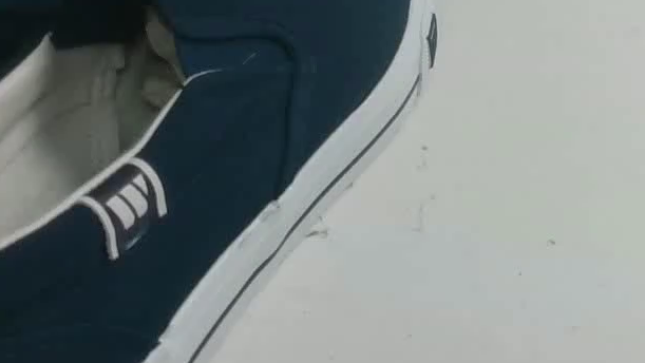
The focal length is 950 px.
Straight-line distance, point 586,135 to point 430,237? Measure in inches.
2.9
how far is point 303,30 from point 489,339 in real life
Measure in inches.
4.1
Need the closer of point 632,83 and point 641,214 to the camera.
point 641,214
